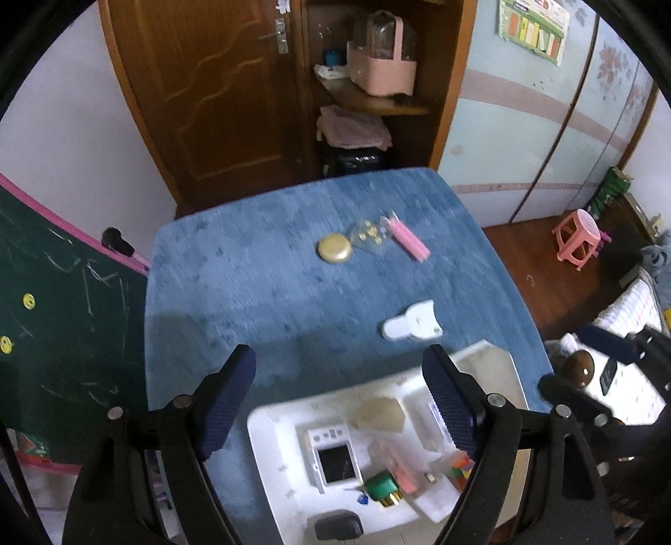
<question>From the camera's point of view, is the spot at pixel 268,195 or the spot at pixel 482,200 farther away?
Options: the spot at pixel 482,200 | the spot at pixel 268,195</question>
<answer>the spot at pixel 482,200</answer>
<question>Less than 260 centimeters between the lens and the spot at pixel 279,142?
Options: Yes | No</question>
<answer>Yes</answer>
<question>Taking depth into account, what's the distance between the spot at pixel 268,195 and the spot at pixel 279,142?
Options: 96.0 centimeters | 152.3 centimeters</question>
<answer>96.0 centimeters</answer>
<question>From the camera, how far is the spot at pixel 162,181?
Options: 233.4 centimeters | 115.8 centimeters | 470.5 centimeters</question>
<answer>115.8 centimeters</answer>
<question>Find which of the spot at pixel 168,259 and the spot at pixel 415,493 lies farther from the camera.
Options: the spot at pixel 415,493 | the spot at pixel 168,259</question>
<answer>the spot at pixel 168,259</answer>
